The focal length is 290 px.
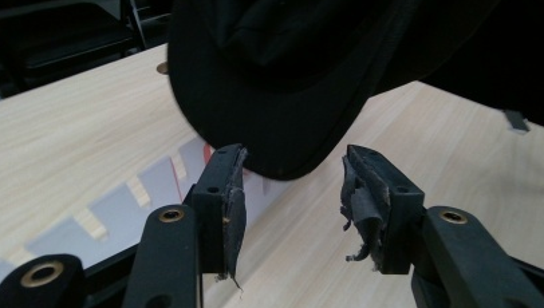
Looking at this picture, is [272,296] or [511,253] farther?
[511,253]

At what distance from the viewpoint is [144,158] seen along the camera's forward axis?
32.2cm

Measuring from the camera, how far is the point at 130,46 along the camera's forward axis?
1009 mm

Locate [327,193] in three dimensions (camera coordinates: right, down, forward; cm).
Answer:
(5.9, 4.2, 30.7)

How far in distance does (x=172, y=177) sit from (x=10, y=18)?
1.22 m

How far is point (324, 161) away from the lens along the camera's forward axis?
0.34m

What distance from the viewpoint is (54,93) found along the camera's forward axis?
1.297ft

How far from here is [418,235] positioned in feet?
0.24

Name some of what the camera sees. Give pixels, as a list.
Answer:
- black hat [288, 79]

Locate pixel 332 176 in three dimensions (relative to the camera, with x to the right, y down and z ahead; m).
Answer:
(0.068, 0.025, 0.324)

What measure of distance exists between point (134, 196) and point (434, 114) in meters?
0.41

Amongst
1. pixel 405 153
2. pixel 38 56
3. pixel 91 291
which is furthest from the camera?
pixel 38 56

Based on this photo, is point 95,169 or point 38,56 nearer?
point 95,169

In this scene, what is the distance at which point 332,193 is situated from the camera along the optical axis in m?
0.31

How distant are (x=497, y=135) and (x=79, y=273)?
1.615 ft

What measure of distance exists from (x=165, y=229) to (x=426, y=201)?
0.31 metres

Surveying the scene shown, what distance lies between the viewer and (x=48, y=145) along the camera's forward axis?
328 millimetres

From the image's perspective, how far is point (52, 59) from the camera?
868mm
